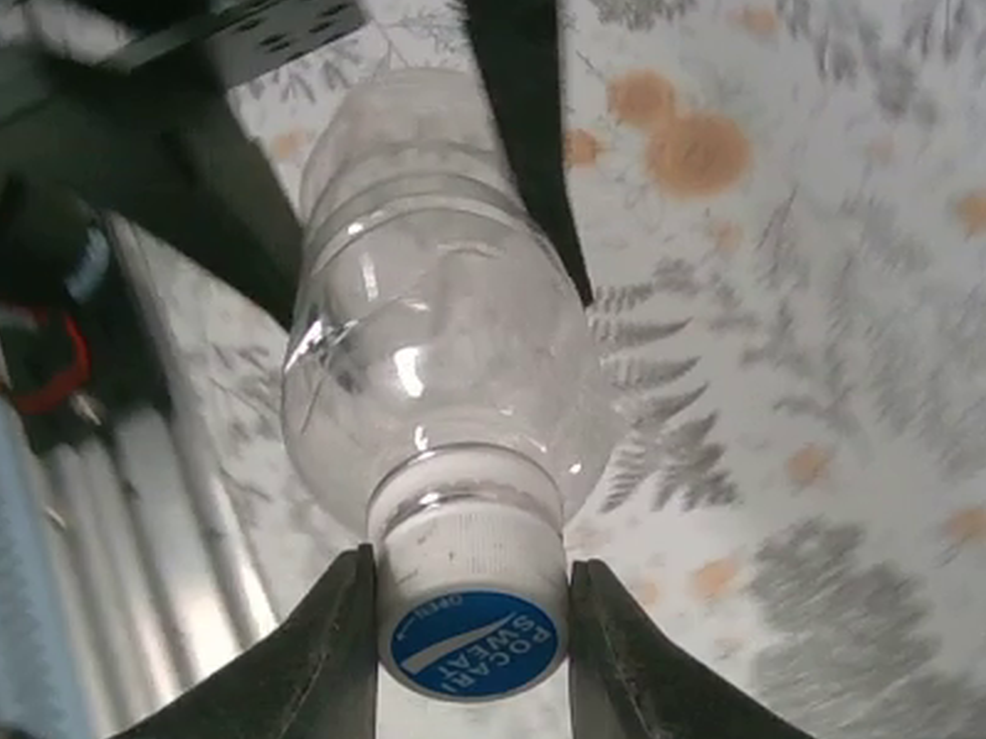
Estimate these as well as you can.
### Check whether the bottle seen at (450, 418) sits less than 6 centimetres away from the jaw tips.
Yes

